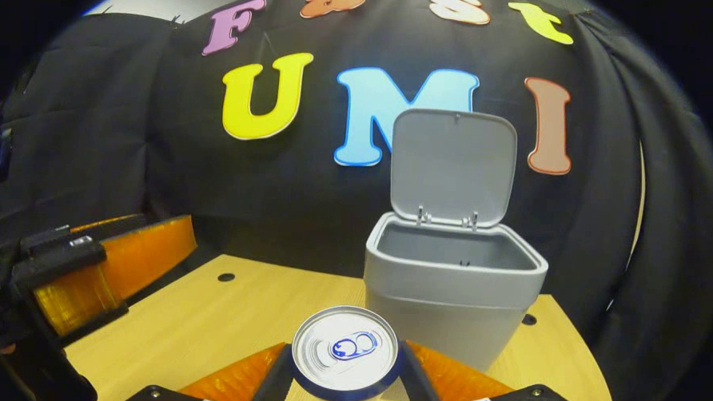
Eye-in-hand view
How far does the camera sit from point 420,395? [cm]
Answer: Looks like 7.9 cm.
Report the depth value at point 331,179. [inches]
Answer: Close to 25.2 in.
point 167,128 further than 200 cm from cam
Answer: Nope.
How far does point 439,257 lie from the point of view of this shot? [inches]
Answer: Somewhere near 15.4 in.
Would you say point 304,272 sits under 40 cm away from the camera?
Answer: Nope.
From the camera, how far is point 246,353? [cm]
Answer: 34.0 cm.
